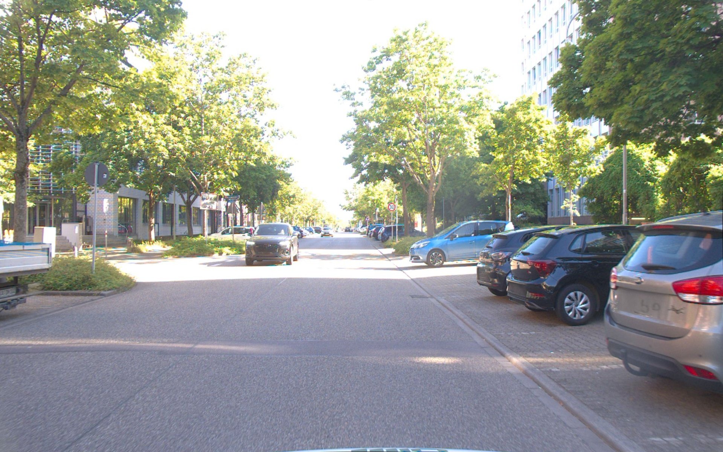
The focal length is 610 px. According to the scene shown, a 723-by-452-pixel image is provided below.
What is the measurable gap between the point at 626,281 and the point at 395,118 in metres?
32.1

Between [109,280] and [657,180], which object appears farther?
[657,180]

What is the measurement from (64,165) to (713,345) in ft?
123

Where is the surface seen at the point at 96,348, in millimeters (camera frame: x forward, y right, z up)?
(7847, -3496, -1553)

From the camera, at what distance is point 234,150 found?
119 ft

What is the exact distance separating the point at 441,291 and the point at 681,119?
7273 mm

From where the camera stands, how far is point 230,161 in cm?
3668

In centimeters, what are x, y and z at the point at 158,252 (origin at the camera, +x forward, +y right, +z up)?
(3634, -1251, -170)

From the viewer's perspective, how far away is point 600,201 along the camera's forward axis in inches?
1655

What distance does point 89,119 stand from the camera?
815 inches

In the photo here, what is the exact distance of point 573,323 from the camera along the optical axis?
9397 mm

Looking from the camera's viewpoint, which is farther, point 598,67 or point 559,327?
point 598,67

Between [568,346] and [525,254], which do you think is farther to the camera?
[525,254]

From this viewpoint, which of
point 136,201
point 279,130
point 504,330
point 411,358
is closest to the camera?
point 411,358

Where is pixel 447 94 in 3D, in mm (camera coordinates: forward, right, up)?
(33668, 4455, 6730)

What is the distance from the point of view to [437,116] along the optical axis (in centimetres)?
3165

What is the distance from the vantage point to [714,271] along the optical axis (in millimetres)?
4712

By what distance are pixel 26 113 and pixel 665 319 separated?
666 inches

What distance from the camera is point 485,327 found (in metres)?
9.41

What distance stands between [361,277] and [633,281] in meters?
14.1

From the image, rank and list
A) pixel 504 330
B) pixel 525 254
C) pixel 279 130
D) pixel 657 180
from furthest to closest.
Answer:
pixel 279 130, pixel 657 180, pixel 525 254, pixel 504 330

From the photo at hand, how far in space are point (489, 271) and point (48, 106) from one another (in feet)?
42.7

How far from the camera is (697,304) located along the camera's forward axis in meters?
4.76
